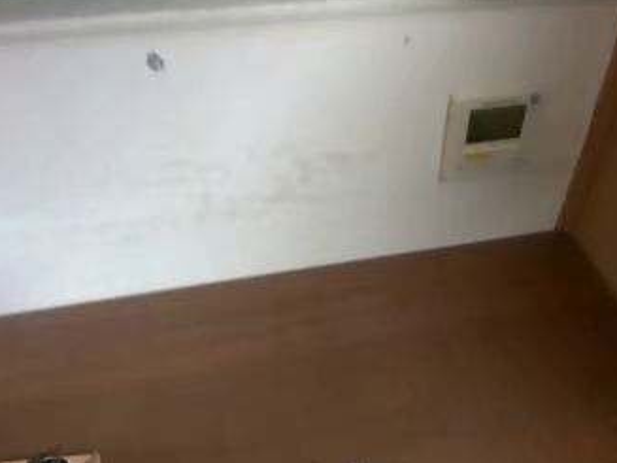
Q1. If you measured from the camera, would the spot at pixel (251, 16) or the spot at pixel (59, 276) be closer?
A1. the spot at pixel (251, 16)

Q2. Please tell me the depth of the spot at pixel (336, 146) as seen from the camera. Answer in centimeters. Round it.
A2. approximately 79 centimeters

Q3. Camera-to-spot at pixel (248, 322) range in centimeters? Round it.
A3. approximately 84 centimeters

Q4. How far from the camera would you say the spot at pixel (365, 318) is in centimeters? Round it.
A4. approximately 84 centimeters

Q5. distance from camera to the spot at pixel (214, 274) in centimeters? Round it.
A5. approximately 89 centimeters

Q6. depth from camera for the spot at pixel (406, 16)
Answer in centimeters. Round it.
A6. approximately 69 centimeters

Q7. how far apart the spot at pixel (336, 146) and the spot at pixel (248, 322)
Answer in centimeters. Round it.
A7. approximately 26 centimeters

